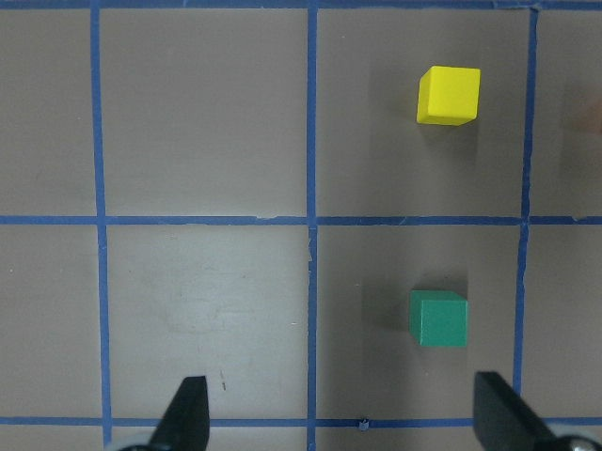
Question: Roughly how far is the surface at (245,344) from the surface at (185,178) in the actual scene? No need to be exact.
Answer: approx. 20 cm

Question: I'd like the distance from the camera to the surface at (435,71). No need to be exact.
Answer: approx. 44 cm

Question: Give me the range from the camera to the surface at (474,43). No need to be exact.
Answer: approx. 48 cm

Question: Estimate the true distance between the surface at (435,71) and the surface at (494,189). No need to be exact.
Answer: approx. 15 cm

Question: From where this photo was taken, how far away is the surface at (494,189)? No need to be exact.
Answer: approx. 49 cm

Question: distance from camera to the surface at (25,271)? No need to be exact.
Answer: approx. 50 cm

